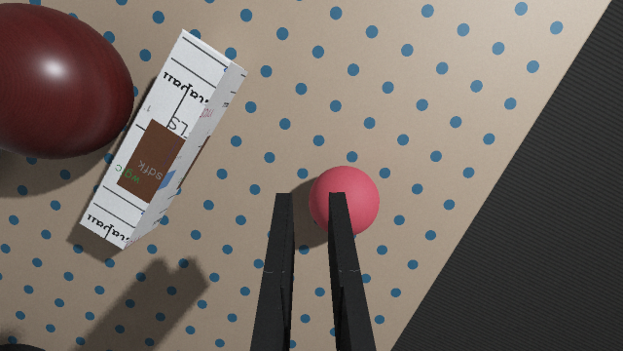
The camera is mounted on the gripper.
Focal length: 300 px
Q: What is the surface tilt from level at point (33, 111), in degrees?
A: Approximately 37°
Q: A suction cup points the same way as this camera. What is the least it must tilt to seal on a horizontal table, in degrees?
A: Approximately 11°
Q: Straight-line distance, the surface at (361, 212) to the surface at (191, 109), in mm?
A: Approximately 99 mm
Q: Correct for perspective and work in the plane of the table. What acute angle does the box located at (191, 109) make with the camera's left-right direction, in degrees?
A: Approximately 56°
